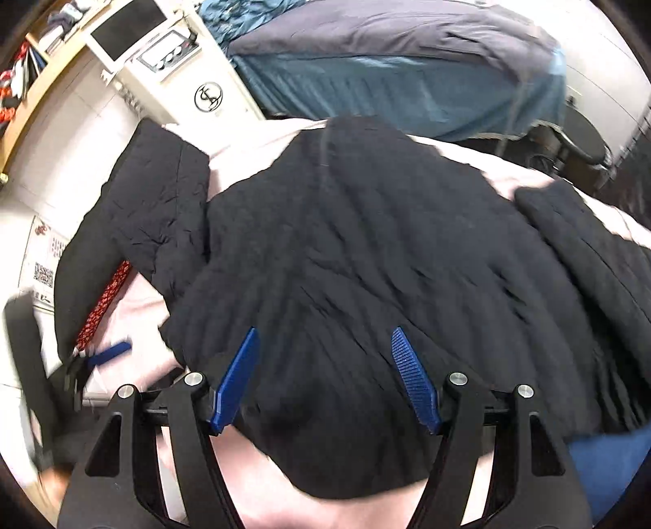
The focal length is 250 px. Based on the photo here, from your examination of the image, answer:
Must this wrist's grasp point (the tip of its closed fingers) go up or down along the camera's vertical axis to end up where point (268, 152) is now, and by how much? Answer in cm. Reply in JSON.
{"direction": "up", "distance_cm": 23.6}

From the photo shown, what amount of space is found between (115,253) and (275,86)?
1.257m

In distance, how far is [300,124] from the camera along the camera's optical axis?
41.5 centimetres

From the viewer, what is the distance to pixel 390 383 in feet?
0.635

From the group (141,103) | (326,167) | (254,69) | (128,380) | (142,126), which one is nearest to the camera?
(326,167)

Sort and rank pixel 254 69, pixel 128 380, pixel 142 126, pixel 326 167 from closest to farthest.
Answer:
pixel 326 167 < pixel 128 380 < pixel 142 126 < pixel 254 69

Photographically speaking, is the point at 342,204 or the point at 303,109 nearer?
the point at 342,204

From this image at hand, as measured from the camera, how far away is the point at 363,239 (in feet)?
0.792

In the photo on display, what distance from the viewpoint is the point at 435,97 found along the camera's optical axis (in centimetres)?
61.8

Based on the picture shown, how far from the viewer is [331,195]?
0.261 meters

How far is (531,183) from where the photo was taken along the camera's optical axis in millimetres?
257

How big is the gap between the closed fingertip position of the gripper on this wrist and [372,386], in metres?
0.105

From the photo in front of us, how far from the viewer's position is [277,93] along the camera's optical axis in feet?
3.927

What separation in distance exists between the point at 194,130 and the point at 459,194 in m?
0.649

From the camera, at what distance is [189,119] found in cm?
77.6

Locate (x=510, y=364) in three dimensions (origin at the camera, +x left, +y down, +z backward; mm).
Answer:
(-159, 86, -157)

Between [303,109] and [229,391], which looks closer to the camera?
[229,391]

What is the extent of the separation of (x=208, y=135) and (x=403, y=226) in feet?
1.714

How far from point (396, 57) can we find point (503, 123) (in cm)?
40.0

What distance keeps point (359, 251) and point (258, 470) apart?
0.956 feet

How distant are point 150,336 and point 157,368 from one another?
0.061 meters

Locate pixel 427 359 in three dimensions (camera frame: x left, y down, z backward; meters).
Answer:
(-0.038, 0.035, -0.082)

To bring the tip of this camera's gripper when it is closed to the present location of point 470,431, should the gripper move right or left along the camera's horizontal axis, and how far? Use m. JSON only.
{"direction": "right", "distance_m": 0.036}

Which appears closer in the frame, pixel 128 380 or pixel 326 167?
pixel 326 167

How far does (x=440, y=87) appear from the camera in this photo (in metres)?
0.568

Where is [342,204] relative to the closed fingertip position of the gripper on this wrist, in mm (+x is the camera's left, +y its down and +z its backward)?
(-17, -98, -126)

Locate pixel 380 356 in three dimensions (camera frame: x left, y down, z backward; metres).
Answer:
(-0.049, 0.081, -0.205)
